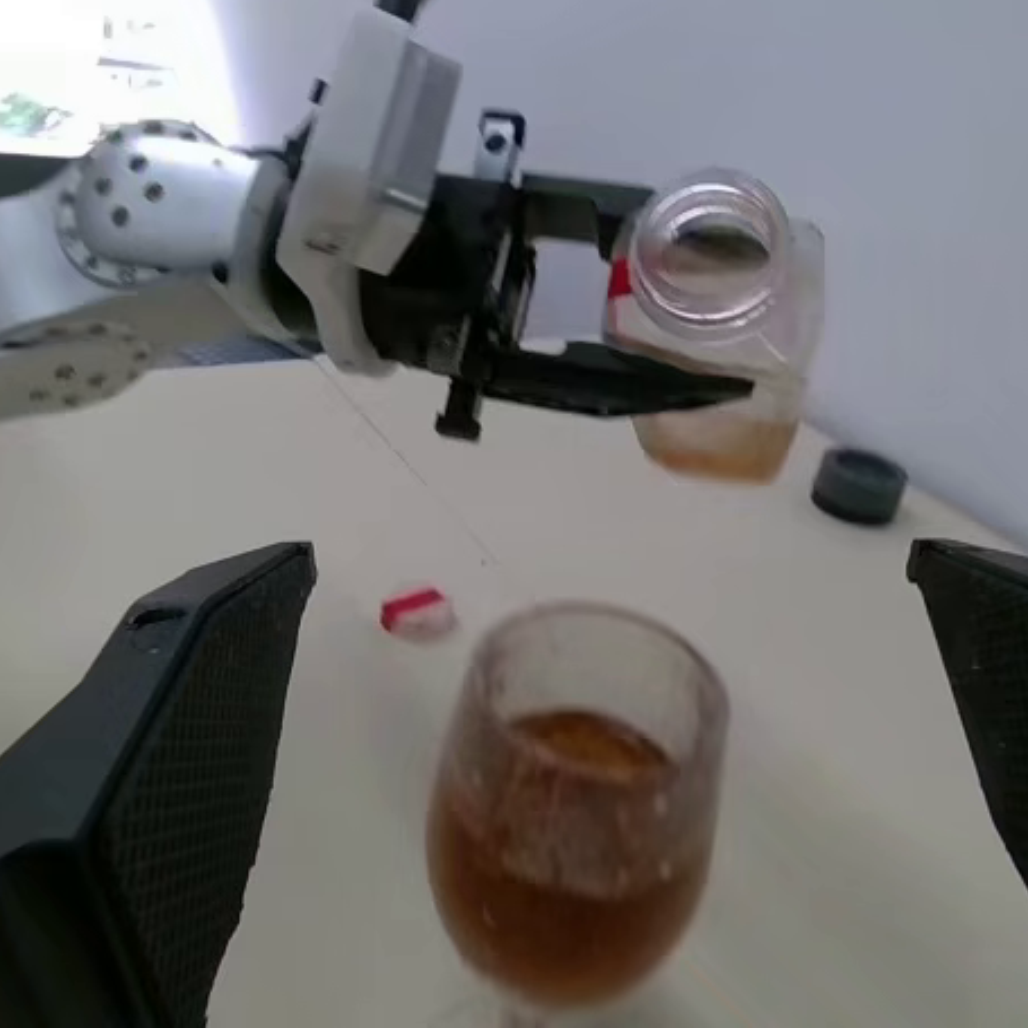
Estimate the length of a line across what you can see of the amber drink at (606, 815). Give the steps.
Physical size ~ 7.2 cm
Edge pixels: (433, 791), (715, 831)
Size in pixels = sqrt((715 - 433)**2 + (831 - 791)**2) = 285 px
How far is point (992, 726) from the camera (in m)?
0.087
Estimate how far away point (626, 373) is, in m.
0.247
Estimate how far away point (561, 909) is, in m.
0.197
